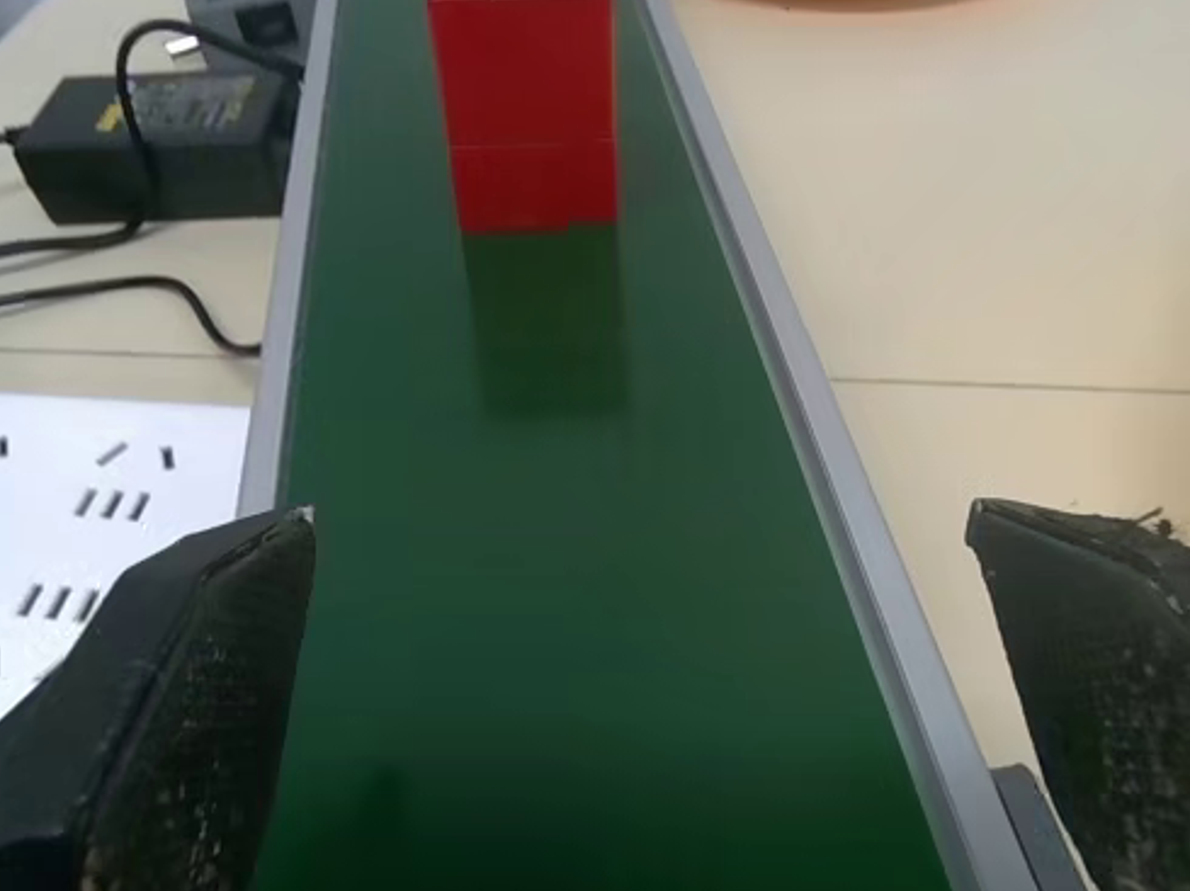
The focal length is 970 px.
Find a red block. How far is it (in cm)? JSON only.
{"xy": [511, 188], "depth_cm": 19.8}
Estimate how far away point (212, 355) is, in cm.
28.9
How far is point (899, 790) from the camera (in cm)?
11.8
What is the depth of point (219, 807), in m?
0.072
